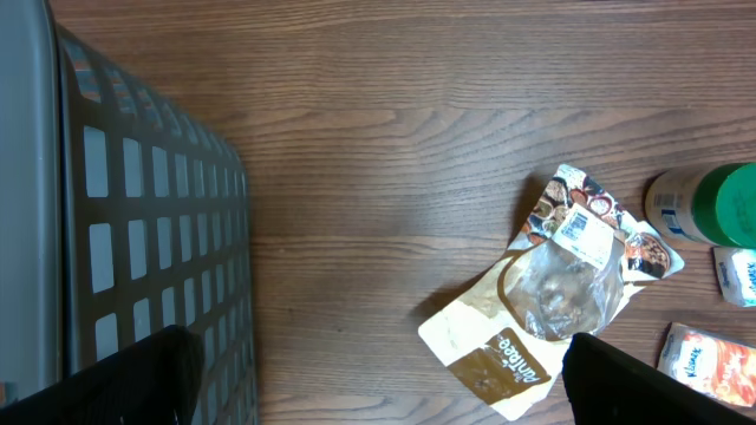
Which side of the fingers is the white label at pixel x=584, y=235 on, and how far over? right: 17 cm
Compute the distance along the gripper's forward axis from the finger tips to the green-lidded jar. 20 cm
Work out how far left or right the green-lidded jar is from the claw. right: 25 cm
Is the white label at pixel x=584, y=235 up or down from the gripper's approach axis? down
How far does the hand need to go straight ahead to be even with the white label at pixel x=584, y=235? 21 cm
